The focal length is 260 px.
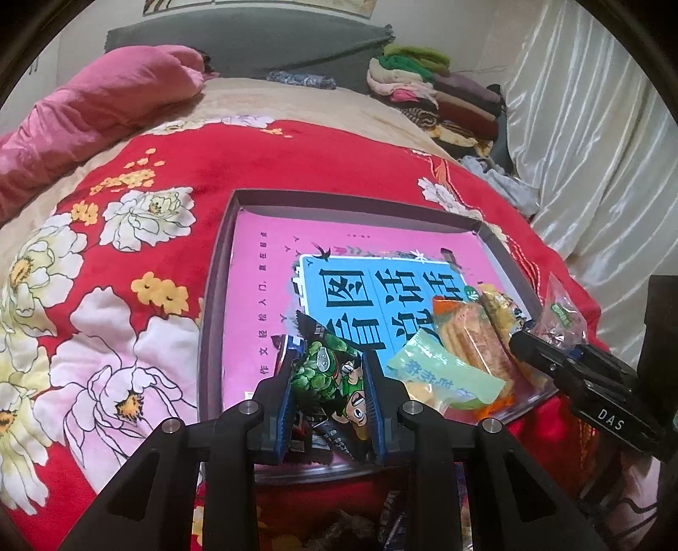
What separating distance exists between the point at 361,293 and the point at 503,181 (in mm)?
1445

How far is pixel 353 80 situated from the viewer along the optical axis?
4.640 ft

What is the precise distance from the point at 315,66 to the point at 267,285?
1.894 metres

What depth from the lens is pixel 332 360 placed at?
104 mm

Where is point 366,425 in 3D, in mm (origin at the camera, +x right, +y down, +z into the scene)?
(14, 58, 102)

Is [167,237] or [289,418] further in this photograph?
[167,237]

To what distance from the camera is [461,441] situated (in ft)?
0.207

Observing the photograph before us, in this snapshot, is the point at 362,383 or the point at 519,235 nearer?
the point at 362,383

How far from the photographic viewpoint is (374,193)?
1.096ft

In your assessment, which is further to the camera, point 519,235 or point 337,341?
point 519,235

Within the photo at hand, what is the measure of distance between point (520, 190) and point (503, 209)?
3.318 ft

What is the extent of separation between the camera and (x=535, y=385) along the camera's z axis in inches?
6.50

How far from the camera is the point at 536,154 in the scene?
115.6 centimetres

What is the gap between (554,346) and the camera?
0.419 feet

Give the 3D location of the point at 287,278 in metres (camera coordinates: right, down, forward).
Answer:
(-0.036, -0.009, 0.202)

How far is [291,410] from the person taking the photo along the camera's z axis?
3.44 inches

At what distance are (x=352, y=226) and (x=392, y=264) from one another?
2.30 inches
